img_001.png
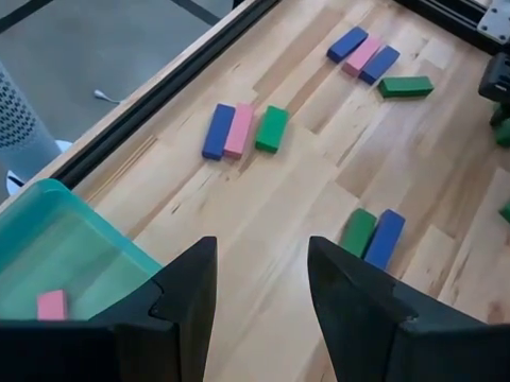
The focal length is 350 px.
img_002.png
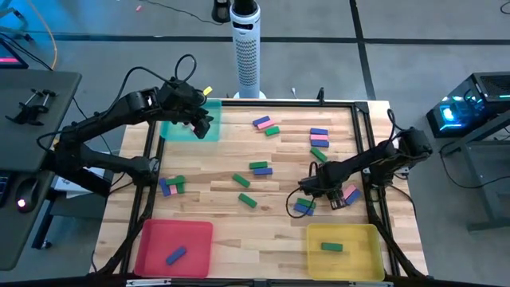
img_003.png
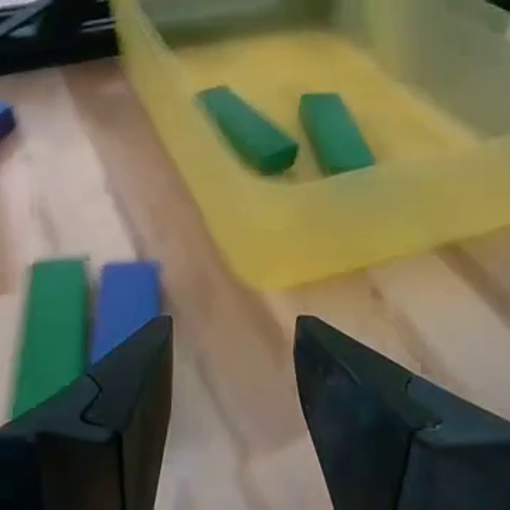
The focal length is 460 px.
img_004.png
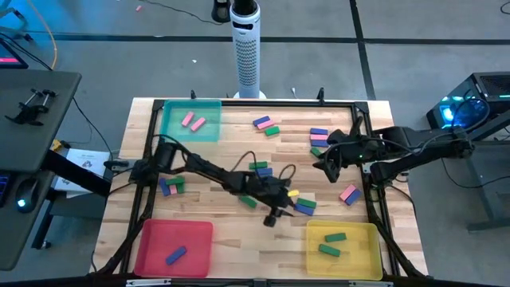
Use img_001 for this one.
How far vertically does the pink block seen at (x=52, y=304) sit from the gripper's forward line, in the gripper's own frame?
0.159 meters down relative to the gripper axis.
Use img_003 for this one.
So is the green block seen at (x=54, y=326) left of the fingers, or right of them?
Left, I think.
